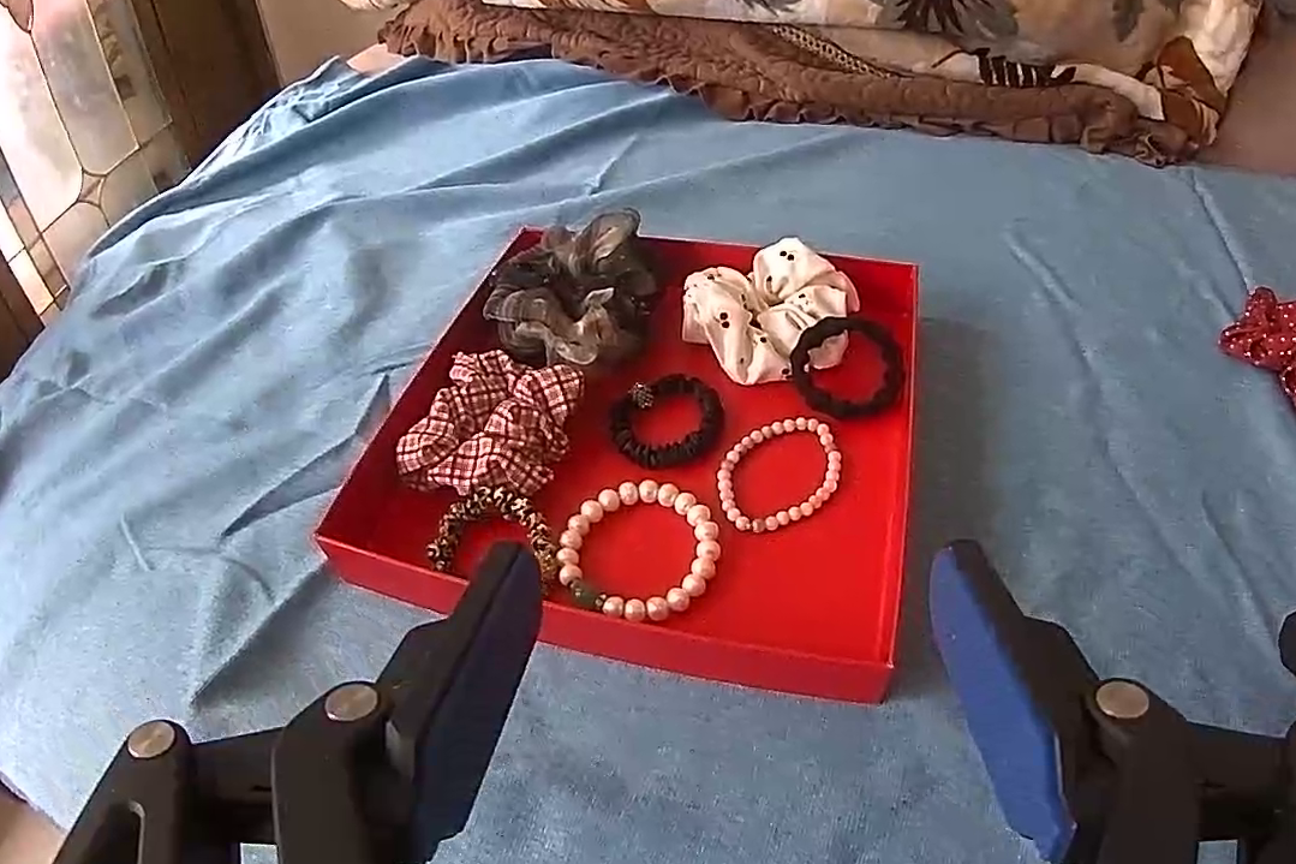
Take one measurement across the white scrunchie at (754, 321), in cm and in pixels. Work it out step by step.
Real size ≈ 7.5 cm
Edges: (714, 350), (815, 252)
Size in the image = sqrt((815 - 714)^2 + (350 - 252)^2) = 141 px
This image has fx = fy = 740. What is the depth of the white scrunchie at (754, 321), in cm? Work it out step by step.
Distance = focal length * real size / size in the image = 740 * 7.5 / 141 = 39.4 cm
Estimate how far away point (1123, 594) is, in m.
0.278
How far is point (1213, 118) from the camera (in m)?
0.543
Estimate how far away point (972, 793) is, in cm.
22.0
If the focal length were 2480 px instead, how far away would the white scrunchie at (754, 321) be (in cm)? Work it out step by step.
Distance = focal length * real size / size in the image = 2480 * 7.5 / 141 = 131.9 cm
